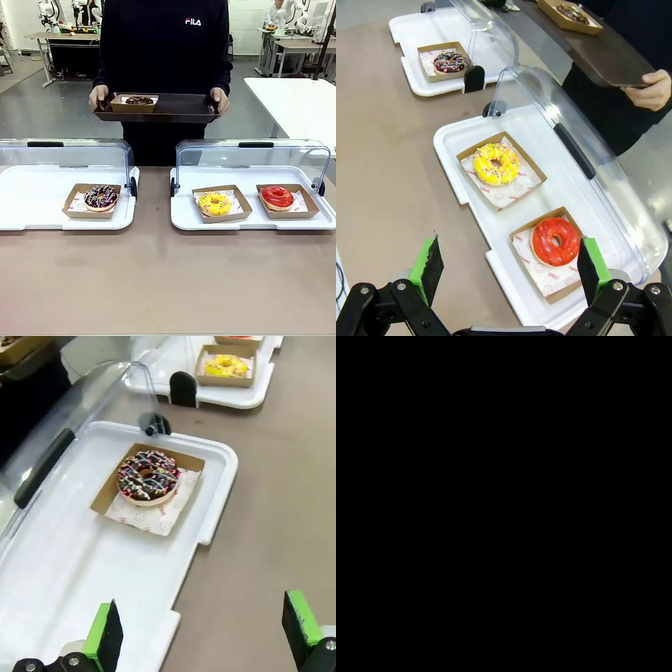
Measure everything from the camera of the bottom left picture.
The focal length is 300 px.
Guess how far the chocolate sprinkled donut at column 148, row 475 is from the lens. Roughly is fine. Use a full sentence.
The estimated depth of the chocolate sprinkled donut at column 148, row 475 from the camera is 46 cm.
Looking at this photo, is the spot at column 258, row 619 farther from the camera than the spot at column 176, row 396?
Nope
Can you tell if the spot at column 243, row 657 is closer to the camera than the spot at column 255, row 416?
Yep
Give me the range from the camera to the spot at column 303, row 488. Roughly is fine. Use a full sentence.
The z-distance from the camera to the spot at column 303, row 488 is 45 cm.
